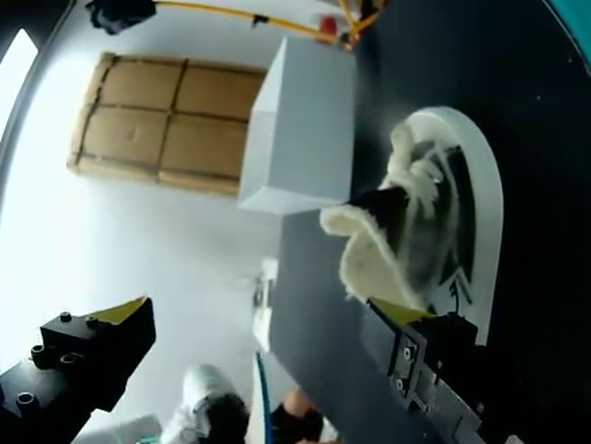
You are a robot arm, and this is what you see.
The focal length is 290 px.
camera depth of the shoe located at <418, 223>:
18 cm
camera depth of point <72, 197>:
132 cm
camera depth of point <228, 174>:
149 cm
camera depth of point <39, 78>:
123 cm
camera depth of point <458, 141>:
20 cm
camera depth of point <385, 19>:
37 cm
